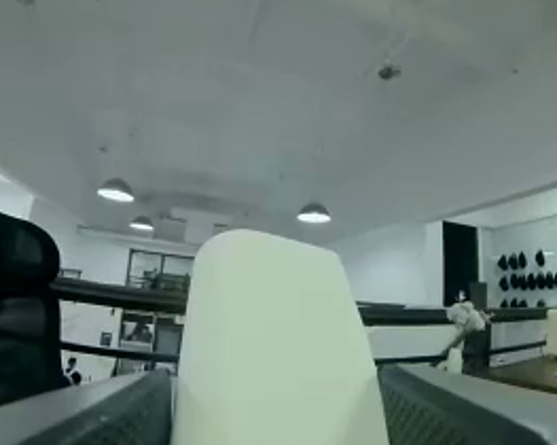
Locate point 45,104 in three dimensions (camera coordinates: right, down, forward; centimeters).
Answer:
(-266.2, -134.5, 302.6)

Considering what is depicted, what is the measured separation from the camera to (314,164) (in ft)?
16.211

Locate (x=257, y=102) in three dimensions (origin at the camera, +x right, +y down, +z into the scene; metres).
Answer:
(-0.255, -1.469, 3.748)

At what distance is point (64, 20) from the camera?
2.298 metres

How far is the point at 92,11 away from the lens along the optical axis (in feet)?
7.606

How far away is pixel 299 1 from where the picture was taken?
8.044 ft

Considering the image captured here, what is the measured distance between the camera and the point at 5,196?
172.44 inches

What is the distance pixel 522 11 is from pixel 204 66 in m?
3.217

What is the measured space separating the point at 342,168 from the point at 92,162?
4.017 m

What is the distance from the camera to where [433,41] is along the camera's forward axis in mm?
2719

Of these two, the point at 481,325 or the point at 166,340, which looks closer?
the point at 481,325

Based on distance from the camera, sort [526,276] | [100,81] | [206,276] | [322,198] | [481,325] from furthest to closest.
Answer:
[322,198], [526,276], [100,81], [481,325], [206,276]

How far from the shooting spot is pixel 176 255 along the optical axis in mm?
6882

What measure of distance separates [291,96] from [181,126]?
1551mm

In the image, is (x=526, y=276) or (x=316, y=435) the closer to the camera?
(x=316, y=435)

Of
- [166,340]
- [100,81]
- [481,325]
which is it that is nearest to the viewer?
[481,325]

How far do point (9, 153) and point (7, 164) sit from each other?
0.165 meters

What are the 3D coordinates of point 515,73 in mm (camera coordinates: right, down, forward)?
(2576, -1606, 2811)

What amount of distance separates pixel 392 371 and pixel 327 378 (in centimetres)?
1.9

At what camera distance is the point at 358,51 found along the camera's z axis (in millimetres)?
2955

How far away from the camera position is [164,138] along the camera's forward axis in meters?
4.324

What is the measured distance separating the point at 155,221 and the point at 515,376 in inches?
248.82
